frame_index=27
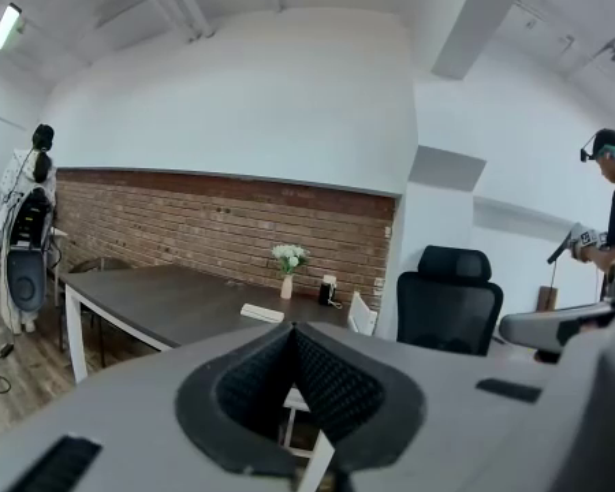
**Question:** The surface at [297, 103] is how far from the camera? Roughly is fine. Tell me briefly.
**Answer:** Estimated at 111 centimeters.

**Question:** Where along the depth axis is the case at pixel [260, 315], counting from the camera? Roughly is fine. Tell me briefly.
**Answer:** Close to 78 centimeters.

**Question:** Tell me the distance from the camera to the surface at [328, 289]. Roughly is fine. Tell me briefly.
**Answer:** 109 centimeters or so.

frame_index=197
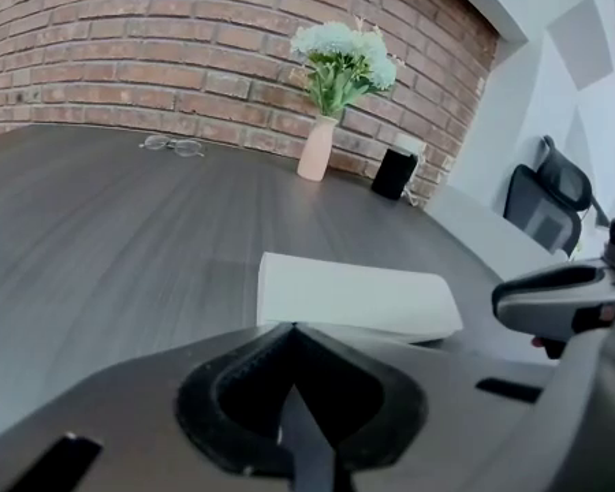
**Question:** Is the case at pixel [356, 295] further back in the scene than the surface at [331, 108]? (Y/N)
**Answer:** N

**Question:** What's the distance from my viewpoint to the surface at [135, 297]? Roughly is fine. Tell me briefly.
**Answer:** Approximately 11 centimeters.

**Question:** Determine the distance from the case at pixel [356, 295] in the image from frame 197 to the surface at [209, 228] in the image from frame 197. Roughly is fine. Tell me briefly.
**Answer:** Straight line: 15 centimeters.

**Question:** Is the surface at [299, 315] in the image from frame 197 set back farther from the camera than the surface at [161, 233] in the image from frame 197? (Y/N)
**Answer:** N

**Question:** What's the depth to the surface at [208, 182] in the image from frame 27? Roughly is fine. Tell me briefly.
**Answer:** 131 centimeters.

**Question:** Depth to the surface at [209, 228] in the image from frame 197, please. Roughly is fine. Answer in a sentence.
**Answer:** I'd estimate 19 centimeters.

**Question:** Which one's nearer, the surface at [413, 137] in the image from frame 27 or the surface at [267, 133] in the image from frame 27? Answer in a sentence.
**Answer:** The surface at [413, 137] in the image from frame 27 is closer.

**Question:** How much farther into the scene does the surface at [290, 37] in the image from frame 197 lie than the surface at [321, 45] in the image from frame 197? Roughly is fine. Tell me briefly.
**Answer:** Close to 12 centimeters.

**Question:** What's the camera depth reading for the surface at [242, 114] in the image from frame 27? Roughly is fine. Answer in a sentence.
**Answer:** The surface at [242, 114] in the image from frame 27 sits about 114 centimeters away.

